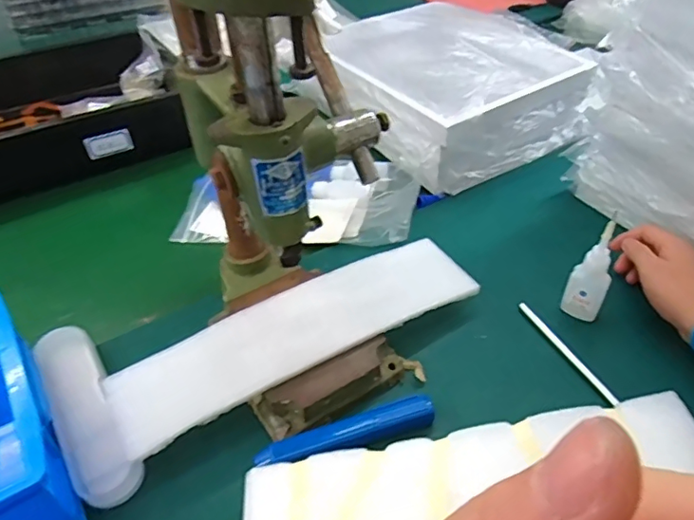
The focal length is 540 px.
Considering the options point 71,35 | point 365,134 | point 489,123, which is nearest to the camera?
point 365,134

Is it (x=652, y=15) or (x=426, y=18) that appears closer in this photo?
(x=652, y=15)

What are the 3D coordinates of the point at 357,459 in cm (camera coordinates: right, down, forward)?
(0.8, 14.2, 38.2)

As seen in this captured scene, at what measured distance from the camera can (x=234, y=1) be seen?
0.28m

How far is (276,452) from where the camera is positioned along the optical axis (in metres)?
0.42

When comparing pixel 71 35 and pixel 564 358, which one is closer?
pixel 564 358

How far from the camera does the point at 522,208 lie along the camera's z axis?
63.6cm

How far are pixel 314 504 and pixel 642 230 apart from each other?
412mm

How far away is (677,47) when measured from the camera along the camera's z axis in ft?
1.50

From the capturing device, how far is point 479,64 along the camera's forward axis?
2.388 feet

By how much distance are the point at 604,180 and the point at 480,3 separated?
2.317 ft

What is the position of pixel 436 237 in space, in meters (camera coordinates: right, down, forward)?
(0.103, -0.026, 0.611)

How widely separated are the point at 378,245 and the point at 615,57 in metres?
0.30

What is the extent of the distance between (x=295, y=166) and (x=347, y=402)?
0.674 feet

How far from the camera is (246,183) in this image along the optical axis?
0.36 metres

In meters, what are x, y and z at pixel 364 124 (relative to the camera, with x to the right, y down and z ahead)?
(0.013, -0.100, 0.397)

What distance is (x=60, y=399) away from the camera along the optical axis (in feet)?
1.51

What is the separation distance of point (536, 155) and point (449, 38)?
21.5cm

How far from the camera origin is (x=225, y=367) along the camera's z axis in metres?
0.45

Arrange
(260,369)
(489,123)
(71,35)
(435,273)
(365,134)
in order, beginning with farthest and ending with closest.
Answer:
1. (71,35)
2. (489,123)
3. (435,273)
4. (260,369)
5. (365,134)

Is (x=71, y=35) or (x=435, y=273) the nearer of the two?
(x=435, y=273)

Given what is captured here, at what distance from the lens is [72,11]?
3.687 feet

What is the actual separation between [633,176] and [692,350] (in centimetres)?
20.0
